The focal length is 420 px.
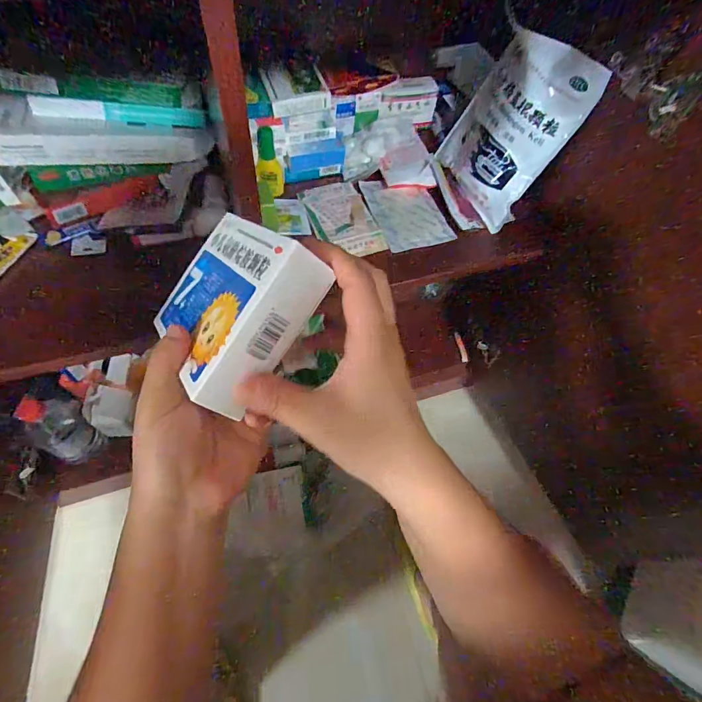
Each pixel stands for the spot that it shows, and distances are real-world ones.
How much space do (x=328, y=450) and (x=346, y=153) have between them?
20.75 inches

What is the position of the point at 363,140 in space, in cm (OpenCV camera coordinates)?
(1.9, -31.6, 62.9)

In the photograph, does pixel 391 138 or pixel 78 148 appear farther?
pixel 391 138

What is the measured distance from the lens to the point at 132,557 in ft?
0.750

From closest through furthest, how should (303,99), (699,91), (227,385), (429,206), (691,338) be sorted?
(227,385)
(699,91)
(691,338)
(303,99)
(429,206)

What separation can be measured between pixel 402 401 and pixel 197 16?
1.645ft

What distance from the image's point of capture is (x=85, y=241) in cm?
52.4

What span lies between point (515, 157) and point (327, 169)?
10.21 inches

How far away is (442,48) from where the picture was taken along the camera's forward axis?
593mm

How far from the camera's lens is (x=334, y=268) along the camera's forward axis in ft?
0.750

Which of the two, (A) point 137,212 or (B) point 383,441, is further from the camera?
(A) point 137,212

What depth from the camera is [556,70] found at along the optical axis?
50.5cm

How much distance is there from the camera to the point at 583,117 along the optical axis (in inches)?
19.44

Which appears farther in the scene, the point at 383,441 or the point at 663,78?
the point at 663,78

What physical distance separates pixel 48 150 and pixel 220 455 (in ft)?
1.453

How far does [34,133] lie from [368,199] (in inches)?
15.74

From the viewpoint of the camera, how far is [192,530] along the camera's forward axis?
23.9 cm

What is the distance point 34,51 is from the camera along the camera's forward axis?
17.07 inches

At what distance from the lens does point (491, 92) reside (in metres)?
0.562

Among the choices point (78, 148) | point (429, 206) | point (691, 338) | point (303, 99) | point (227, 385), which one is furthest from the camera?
point (429, 206)

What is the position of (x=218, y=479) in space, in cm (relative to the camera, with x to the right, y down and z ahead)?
(-8.0, 7.7, 25.2)

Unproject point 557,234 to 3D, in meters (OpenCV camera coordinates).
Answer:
(0.268, -0.151, 0.544)

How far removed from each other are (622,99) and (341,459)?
47.8 centimetres
